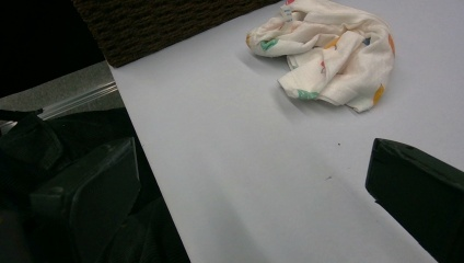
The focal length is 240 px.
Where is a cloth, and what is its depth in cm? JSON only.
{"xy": [334, 39], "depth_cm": 25.6}
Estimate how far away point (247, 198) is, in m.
0.183
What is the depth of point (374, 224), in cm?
16.1
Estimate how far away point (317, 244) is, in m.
0.157
